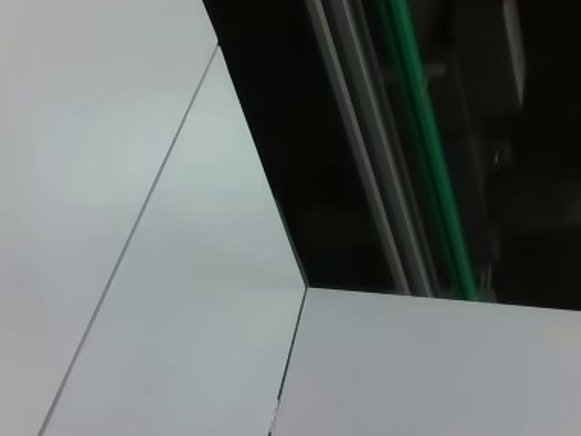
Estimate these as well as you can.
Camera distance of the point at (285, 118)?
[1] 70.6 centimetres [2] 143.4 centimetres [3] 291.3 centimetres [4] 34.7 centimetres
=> [3]
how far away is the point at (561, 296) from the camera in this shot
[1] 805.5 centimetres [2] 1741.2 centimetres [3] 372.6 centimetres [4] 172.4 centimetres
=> [3]
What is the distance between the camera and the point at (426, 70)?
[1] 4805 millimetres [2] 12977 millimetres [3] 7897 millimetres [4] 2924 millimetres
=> [4]
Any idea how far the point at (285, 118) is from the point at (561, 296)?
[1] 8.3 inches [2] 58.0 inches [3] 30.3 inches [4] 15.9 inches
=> [2]
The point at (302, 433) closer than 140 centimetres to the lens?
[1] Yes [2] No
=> [1]
